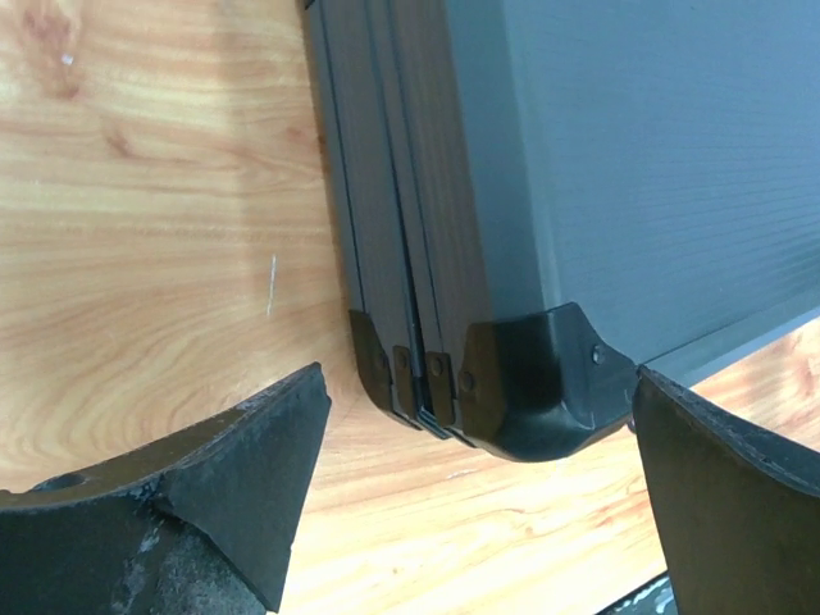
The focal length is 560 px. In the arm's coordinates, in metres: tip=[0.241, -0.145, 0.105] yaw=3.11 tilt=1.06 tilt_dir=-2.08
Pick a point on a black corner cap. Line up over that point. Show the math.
Black corner cap: pixel (547, 383)
Going straight down, the gripper lands at: (325, 353)
Gap right in the image ≈ 0.019 m
Gap up in the image ≈ -0.001 m
Image right, in the arm's axes = (cos(yaw), sin(yaw)) = (cos(3.11), sin(3.11)) = (-1.000, 0.032)
Image up, in the arm's axes = (-sin(yaw), cos(yaw)) = (-0.032, -1.000)
Move = gap right · image right + gap up · image up = 0.019 · (-1.000, 0.032) + (-0.001) · (-0.032, -1.000) = (-0.019, 0.002) m
Target = tip + move = (0.241, -0.145) + (-0.019, 0.002) = (0.222, -0.143) m
Distance to move = √((-0.019)² + 0.002²) = 0.019 m
Lined up already (within 0.02 m)? 0.019 < 0.02, so yes
